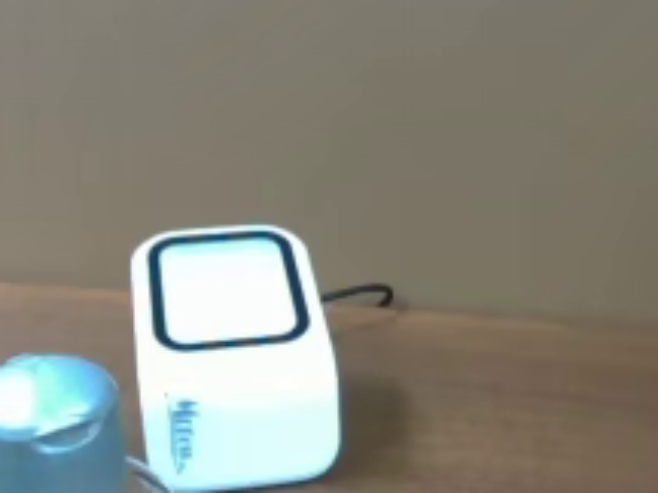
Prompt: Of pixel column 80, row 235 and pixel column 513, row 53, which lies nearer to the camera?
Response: Pixel column 513, row 53

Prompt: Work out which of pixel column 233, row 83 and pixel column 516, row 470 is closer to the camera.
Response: Pixel column 516, row 470

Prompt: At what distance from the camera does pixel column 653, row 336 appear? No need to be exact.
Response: 59 cm

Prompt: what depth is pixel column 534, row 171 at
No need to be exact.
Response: 59 cm

